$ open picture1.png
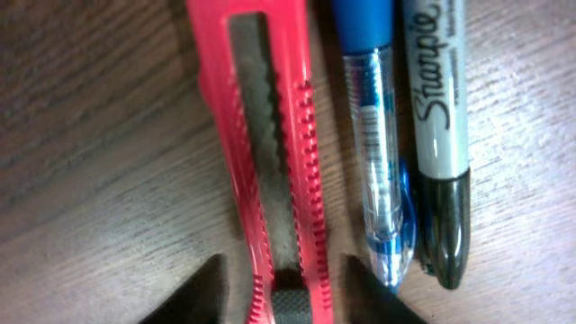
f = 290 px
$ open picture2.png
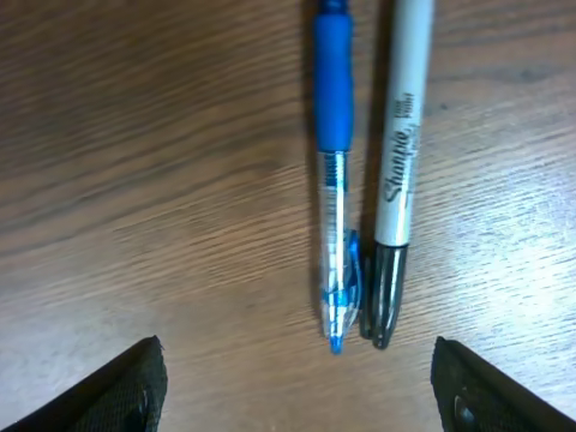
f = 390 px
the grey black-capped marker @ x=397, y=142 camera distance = 0.128 m
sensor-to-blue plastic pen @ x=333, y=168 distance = 0.135 m
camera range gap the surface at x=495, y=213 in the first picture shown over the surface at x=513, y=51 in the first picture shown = 0.025 m
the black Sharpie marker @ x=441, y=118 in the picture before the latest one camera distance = 0.071 m
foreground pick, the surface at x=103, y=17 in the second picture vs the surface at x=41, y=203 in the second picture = the surface at x=103, y=17 in the second picture
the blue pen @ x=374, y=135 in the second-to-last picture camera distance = 0.074 m
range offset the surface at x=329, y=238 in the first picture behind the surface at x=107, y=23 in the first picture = 0.033 m
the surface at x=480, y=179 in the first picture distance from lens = 0.092 m
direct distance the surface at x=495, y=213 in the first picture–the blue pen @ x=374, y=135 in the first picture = 0.060 m
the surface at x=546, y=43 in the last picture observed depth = 0.124 m
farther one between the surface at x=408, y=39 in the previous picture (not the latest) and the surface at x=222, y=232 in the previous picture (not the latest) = the surface at x=222, y=232 in the previous picture (not the latest)
